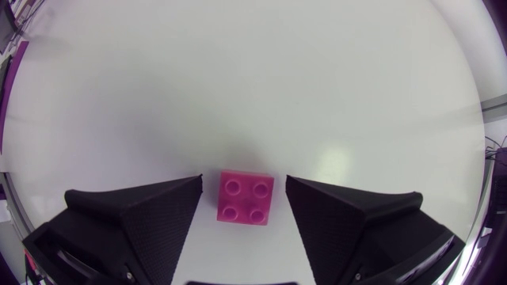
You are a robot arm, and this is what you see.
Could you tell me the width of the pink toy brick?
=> 3.0 centimeters
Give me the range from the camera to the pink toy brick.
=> 10.0 centimeters
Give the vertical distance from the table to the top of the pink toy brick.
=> 2.3 centimeters
